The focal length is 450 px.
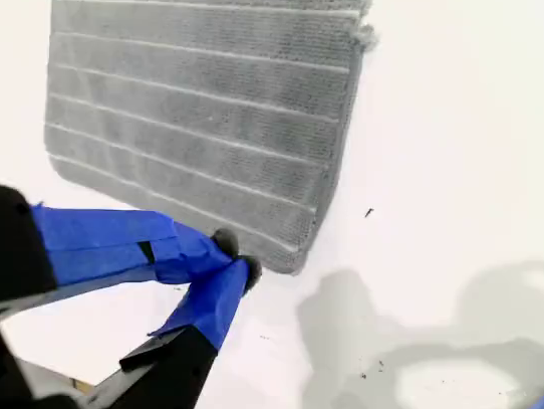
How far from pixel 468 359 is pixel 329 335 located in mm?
76

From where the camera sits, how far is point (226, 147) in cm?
27.7

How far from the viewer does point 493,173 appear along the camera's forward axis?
0.661 ft

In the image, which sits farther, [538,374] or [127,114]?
[127,114]

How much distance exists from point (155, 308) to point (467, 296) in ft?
0.71

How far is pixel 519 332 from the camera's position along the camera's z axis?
0.684 feet

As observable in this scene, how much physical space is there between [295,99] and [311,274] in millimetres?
100

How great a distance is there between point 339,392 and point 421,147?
15.3 cm

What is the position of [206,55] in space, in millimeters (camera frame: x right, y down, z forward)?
(-39, -88, 273)

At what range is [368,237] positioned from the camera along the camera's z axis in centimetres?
24.1

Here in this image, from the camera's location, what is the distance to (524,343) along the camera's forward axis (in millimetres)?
208

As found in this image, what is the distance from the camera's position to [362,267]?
24.6 cm

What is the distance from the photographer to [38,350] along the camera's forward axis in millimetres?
437

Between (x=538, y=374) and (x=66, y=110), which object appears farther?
(x=66, y=110)

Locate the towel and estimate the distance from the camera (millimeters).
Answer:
(201, 98), 282 millimeters

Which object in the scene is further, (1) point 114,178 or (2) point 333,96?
(1) point 114,178

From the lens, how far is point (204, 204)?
29.5 cm

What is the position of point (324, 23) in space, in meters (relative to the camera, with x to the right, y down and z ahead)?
(0.026, -0.089, 0.227)
